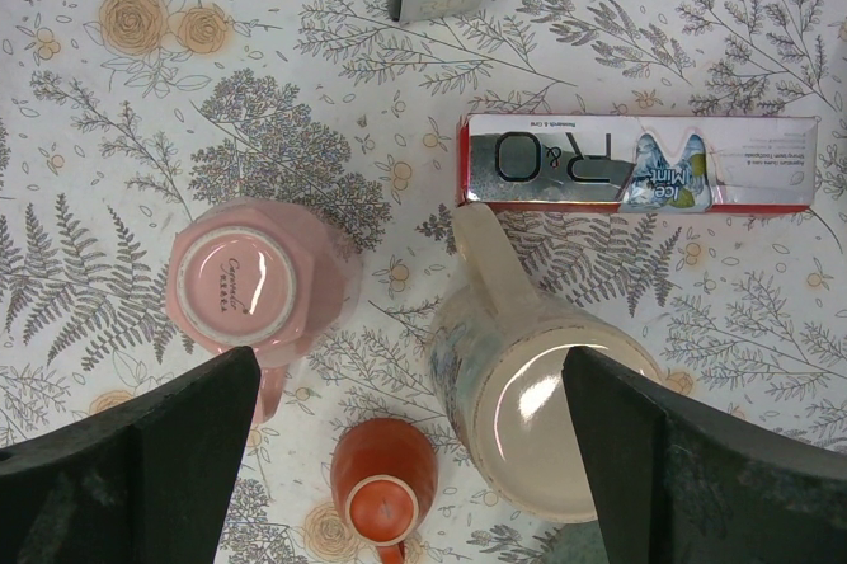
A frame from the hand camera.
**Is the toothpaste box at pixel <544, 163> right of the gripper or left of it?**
right

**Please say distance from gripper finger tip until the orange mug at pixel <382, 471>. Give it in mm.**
about 153 millimeters

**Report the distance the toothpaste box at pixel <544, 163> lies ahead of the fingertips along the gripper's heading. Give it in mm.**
about 152 millimeters

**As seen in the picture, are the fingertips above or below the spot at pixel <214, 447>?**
above

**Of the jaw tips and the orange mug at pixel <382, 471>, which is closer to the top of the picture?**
the jaw tips

